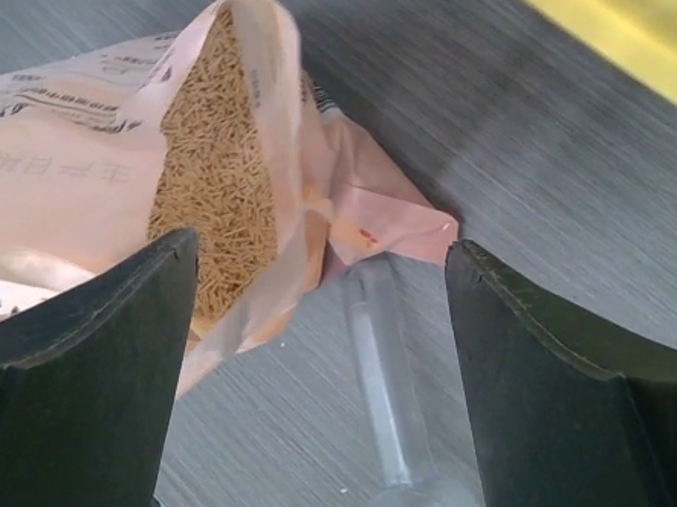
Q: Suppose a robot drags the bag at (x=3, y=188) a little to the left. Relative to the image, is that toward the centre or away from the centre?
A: away from the centre
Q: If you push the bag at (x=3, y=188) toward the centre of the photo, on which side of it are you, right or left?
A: left
